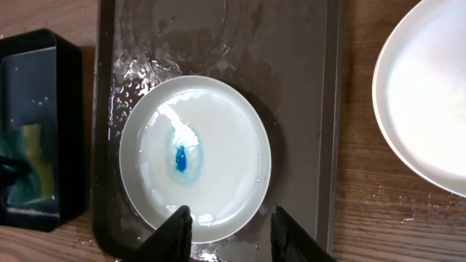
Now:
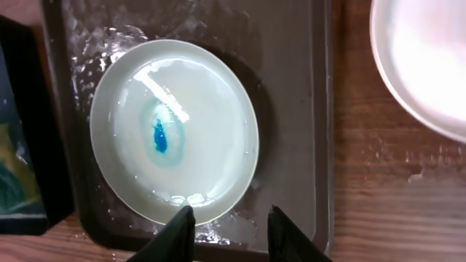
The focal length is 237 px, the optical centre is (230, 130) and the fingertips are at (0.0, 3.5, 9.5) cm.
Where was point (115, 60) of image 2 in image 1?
[153, 87]
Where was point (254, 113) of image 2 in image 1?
[269, 145]
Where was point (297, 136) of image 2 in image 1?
[304, 170]
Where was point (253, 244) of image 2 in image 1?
out of view
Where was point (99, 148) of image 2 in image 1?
[124, 160]
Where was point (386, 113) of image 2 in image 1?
[383, 159]
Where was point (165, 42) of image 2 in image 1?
[199, 78]
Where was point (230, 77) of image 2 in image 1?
[250, 112]
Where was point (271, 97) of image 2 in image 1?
[284, 133]
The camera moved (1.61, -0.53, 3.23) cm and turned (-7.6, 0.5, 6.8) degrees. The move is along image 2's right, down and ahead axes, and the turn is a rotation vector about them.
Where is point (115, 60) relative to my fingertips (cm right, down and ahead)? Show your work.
Same point in image 1: (153, 87)
Lens distortion: small
With the camera's turn undone = (153, 87) rotated by (7.6, -0.5, -6.8) degrees = (142, 63)
Parallax in x = 142 - 115 = 27 px
Pixels from centre = 142 - 230 = -88 px
Depth = (focal length · move right - pixels from centre · move ahead) / parallax = (237 · 1.61 - (-88) · 3.23) / 27 = (381.57 - (-284.24)) / 27 = 665.81 / 27 = 24.7 cm
Right of the camera = (x - centre x) · depth / focal length = (115 - 230) · 24.7 / 237 = -12.0 cm
Down from the camera = (y - centre y) · depth / focal length = (60 - 130) · 24.7 / 237 = -7.3 cm
From the fingertips = (right, down, depth) - fingertips = (-12.0, -7.3, 24.7) - (0.0, 3.5, 9.5) = (-12.0, -10.8, 15.2) cm
Would closing now pinch that exact spot? no
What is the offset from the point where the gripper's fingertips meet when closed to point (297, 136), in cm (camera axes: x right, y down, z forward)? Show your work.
Same point in image 1: (304, 170)
Lens distortion: small
With the camera's turn undone = (304, 170) rotated by (7.6, -0.5, -6.8) degrees = (303, 129)
Parallax in y = 129 - 136 = -7 px, too small to triangulate
Estimated depth ≈ 21.6 cm
Right of the camera = (x - centre x) · depth / focal length = (297 - 230) · 21.6 / 237 = 6.1 cm
Down from the camera = (y - centre y) · depth / focal length = (136 - 130) · 21.6 / 237 = 0.5 cm
From the fingertips = (right, down, depth) - fingertips = (6.1, 0.5, 21.6) - (0.0, 3.5, 9.5) = (6.1, -3.0, 12.1) cm
Would closing now pinch that exact spot? no
